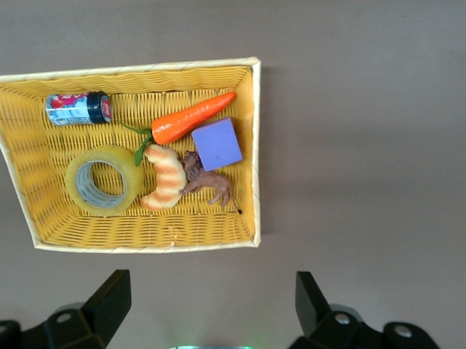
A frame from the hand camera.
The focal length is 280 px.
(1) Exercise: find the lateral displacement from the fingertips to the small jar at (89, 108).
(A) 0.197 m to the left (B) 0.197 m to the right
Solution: (A) 0.197 m to the left
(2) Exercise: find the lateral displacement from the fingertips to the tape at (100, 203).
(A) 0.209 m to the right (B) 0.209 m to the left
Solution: (B) 0.209 m to the left
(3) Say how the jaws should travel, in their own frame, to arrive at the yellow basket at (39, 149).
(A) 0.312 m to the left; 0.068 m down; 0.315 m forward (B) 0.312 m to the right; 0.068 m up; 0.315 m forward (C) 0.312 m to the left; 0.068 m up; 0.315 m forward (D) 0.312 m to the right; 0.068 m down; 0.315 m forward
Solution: (C) 0.312 m to the left; 0.068 m up; 0.315 m forward
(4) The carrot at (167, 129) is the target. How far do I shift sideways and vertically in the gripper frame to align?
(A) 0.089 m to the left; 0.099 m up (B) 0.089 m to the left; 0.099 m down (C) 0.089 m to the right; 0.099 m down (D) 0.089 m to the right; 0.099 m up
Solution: (A) 0.089 m to the left; 0.099 m up
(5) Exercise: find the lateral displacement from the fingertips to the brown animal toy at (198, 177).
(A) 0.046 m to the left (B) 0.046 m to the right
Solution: (A) 0.046 m to the left
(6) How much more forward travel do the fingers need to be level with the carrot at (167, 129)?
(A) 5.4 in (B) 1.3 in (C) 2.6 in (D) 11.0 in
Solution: (D) 11.0 in
